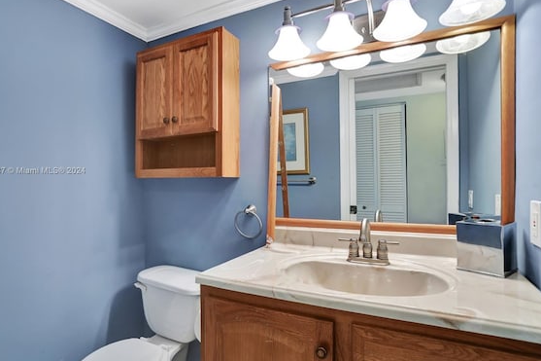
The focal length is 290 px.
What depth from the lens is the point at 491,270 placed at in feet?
3.23

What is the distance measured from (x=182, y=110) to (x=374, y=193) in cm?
114

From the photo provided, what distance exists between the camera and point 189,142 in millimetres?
1890

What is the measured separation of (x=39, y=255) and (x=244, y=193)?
3.60ft

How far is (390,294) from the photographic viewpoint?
3.75ft

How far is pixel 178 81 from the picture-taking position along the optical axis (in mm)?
1657

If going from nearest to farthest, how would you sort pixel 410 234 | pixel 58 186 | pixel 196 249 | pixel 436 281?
pixel 436 281 < pixel 410 234 < pixel 58 186 < pixel 196 249

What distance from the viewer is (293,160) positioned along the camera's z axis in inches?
61.0

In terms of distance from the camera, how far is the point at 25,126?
1.44 meters

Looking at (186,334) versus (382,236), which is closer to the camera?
(382,236)

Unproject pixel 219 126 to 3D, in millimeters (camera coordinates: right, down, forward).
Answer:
(-279, -292, 1561)

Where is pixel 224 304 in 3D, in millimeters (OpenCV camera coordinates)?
(-160, 432, 1028)

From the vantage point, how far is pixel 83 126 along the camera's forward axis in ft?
5.54

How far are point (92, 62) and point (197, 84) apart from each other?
0.70 metres

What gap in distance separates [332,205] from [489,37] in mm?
953

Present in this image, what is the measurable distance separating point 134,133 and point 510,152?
2.08 meters

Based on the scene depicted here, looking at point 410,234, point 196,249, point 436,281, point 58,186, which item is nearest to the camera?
point 436,281

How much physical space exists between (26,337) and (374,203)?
1.81m

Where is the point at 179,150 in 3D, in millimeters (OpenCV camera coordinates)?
(-612, -204, 1933)

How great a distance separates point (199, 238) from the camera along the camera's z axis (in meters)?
1.88

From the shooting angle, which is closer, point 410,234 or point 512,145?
point 512,145

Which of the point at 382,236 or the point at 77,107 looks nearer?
the point at 382,236

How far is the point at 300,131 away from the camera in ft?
5.04
